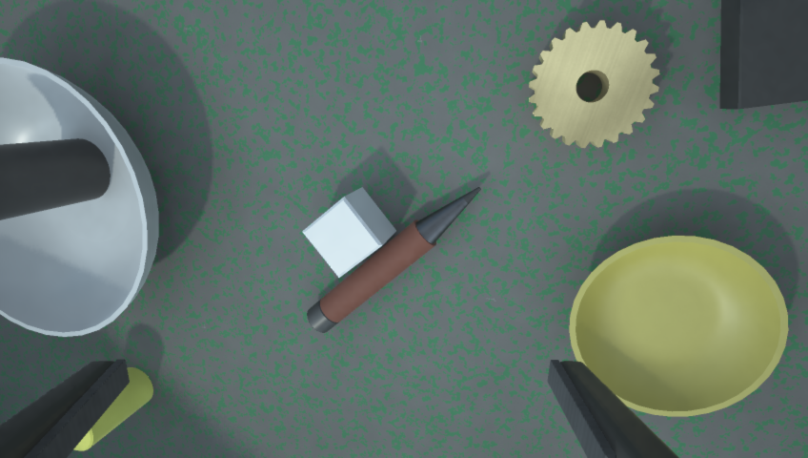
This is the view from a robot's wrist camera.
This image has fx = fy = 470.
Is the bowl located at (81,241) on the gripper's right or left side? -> left
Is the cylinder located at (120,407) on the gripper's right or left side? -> left
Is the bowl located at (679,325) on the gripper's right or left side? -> right
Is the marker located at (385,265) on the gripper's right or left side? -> right
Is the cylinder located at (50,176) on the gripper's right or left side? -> left
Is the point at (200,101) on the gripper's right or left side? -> left
